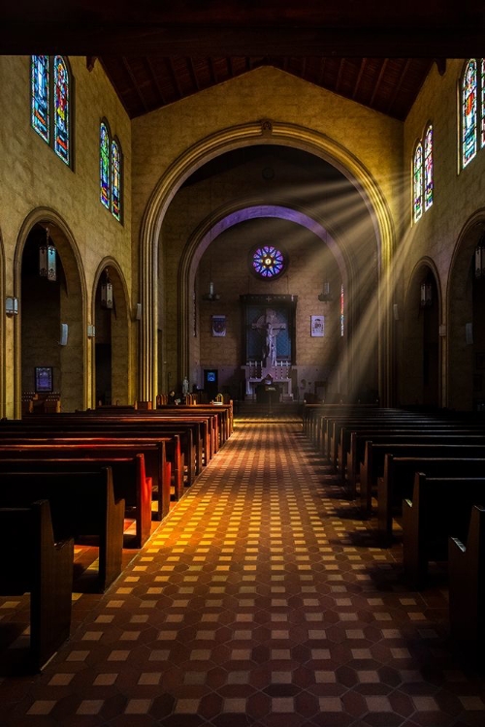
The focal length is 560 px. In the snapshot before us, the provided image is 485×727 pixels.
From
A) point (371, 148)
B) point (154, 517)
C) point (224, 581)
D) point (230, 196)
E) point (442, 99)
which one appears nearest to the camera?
point (224, 581)

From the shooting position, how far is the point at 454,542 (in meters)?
2.98

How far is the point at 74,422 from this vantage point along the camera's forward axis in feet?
26.3

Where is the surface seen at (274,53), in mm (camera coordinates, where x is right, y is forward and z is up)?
(318, 5469, 3034)

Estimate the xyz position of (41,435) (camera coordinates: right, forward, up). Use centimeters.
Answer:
(-230, 639, -83)

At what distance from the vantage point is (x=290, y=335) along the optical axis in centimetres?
2603

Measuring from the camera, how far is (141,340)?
54.4 feet

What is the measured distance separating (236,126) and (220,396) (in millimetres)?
8764

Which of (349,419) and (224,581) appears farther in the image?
(349,419)

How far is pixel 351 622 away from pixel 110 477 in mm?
1761

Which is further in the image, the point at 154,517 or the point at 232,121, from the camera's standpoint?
the point at 232,121

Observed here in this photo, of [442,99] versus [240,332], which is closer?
[442,99]

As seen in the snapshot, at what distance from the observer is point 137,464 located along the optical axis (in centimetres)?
459

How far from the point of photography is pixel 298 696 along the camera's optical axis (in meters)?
2.48

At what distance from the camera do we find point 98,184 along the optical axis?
1391 centimetres

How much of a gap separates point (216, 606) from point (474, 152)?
10382 millimetres

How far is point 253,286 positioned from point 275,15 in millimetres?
21527

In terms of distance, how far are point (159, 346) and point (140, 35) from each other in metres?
16.2

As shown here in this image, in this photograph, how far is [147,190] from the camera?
663 inches

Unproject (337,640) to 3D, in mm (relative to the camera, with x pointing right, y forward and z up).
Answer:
(508, 3000, -1487)

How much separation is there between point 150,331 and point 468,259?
30.2 ft

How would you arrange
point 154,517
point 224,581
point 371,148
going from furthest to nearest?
point 371,148
point 154,517
point 224,581

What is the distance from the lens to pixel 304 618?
3273 mm
